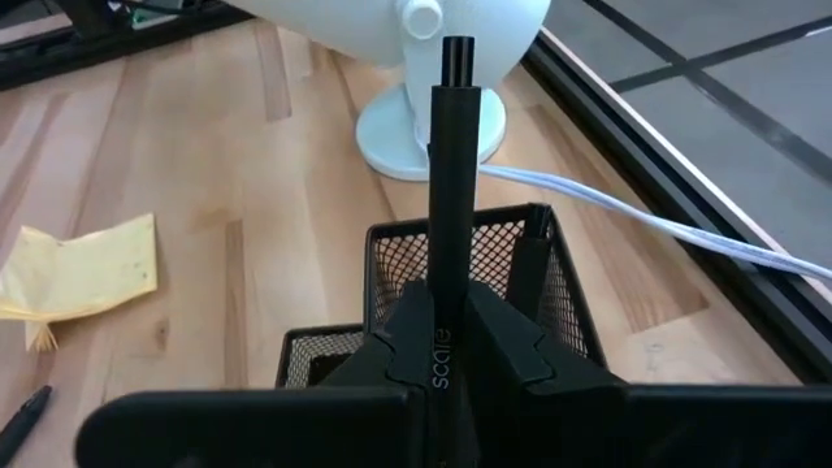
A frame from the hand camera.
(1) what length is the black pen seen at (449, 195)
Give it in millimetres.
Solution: 62 mm.
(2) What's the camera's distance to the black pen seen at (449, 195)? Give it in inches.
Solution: 4 in.
